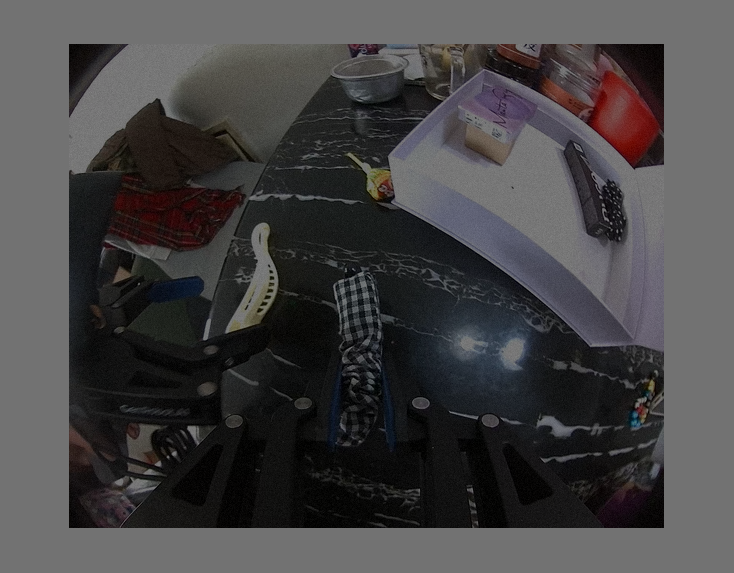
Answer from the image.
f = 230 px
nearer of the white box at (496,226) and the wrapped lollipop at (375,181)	The white box
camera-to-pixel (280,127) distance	0.531 metres
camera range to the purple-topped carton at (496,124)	0.117 metres
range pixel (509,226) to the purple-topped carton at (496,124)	0.098 metres
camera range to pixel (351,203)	0.193 metres
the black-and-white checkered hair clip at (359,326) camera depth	0.110 metres
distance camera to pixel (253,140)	0.599 metres
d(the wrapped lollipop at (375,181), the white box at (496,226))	0.099 metres
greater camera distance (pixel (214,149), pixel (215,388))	Pixel (214,149)
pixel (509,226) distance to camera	0.106 metres
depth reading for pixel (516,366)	0.139 metres
